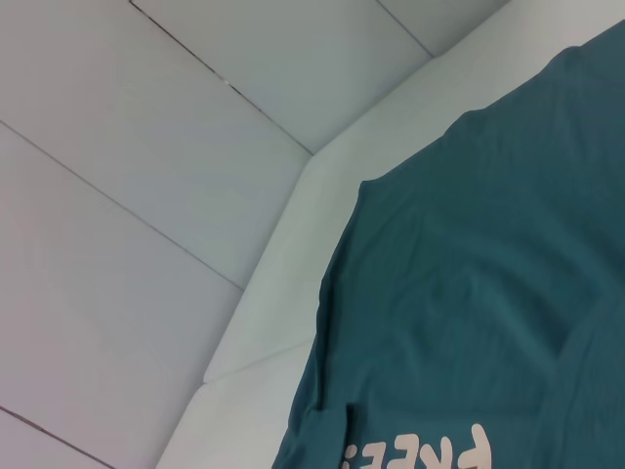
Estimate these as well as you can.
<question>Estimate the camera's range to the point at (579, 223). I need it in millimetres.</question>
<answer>Around 480 millimetres.</answer>
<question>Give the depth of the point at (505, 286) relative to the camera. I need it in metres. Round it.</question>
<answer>Around 0.50 metres.</answer>
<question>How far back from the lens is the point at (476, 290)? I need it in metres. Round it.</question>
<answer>Around 0.54 metres.</answer>
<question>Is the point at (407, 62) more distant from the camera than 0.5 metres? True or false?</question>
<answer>True.</answer>
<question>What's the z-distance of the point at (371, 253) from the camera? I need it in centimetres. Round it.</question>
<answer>Around 77 centimetres.</answer>
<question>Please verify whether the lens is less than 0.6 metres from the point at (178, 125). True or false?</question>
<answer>False.</answer>
